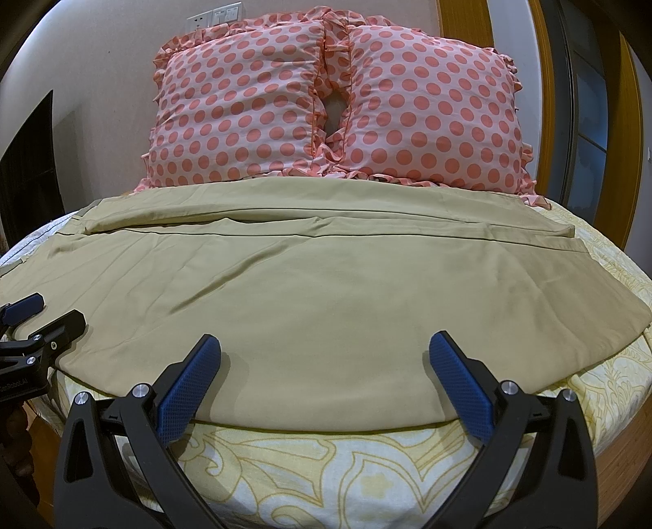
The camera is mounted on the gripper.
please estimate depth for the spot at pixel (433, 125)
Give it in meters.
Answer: 0.367
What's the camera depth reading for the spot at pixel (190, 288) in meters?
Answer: 0.158
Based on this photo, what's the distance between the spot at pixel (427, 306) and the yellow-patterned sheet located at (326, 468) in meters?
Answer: 0.107
